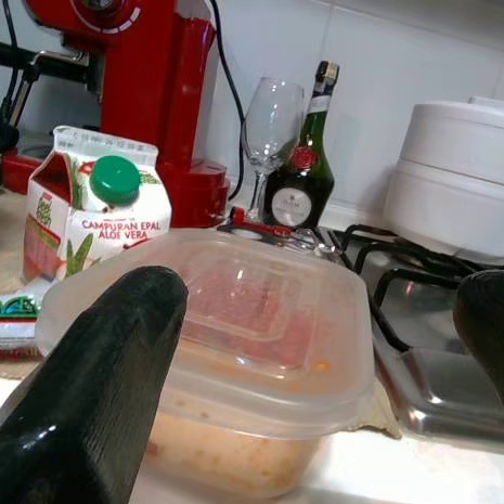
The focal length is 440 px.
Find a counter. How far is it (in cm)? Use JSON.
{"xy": [395, 482], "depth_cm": 20.0}
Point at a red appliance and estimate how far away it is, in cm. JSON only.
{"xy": [140, 76], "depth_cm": 46.4}
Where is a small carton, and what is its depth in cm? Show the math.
Location: (91, 216)
Edges: (27, 203), (170, 203)
Size in pixels = 170 - 27 = 143 px
True size ≈ 8.6 cm
Distance from the camera = focal length · true size / size in pixels = 440 · 8.6 / 143 = 26.5 cm
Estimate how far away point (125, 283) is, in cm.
8.4
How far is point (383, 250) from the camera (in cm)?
49.6
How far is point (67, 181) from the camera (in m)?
0.261
